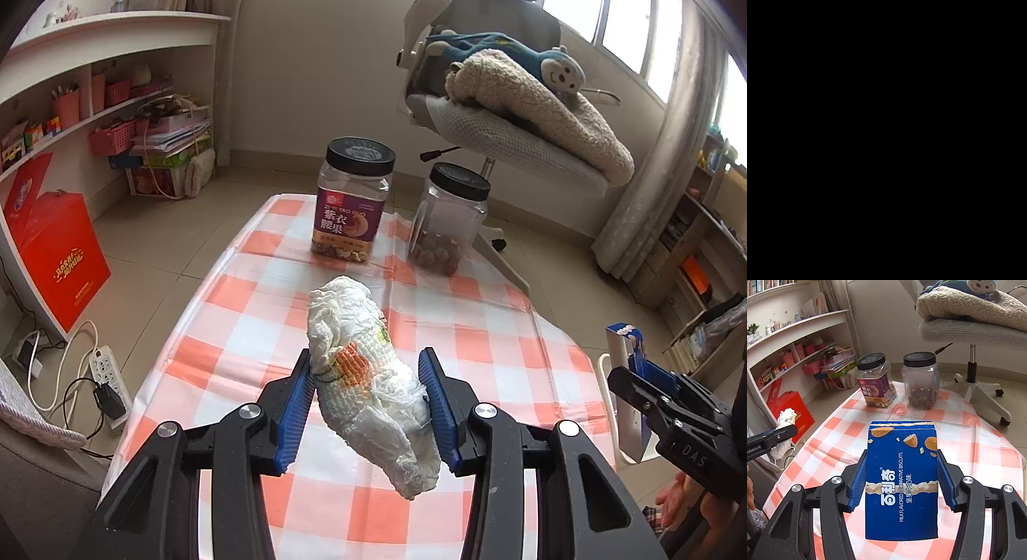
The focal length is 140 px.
Prompt: From this vantage point, how far off is the flat blue biscuit box at (902,481)?
(A) 39.4 cm (B) 9.3 cm (C) 19.1 cm (D) 81.2 cm
Response: (B)

Prompt: Pixel (832,391) is how far from the camera?
(A) 237.3 cm (B) 139.1 cm
Response: (B)

Prompt: Roughly how far is pixel (950,425) from the flat blue biscuit box at (902,481) in the actual scene?
(A) 6.1 cm (B) 17.9 cm (C) 10.5 cm (D) 30.7 cm
Response: (D)

